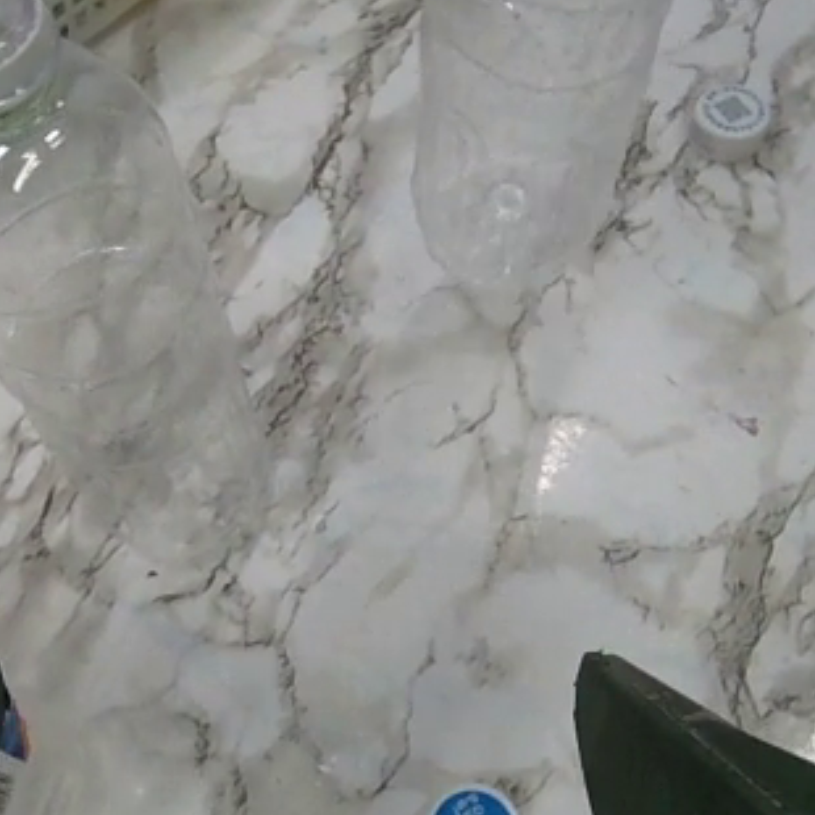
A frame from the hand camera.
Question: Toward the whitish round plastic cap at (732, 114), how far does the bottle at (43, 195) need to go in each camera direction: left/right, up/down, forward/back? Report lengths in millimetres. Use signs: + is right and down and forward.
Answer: [217, -99, 192]

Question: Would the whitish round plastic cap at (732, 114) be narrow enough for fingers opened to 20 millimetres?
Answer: No

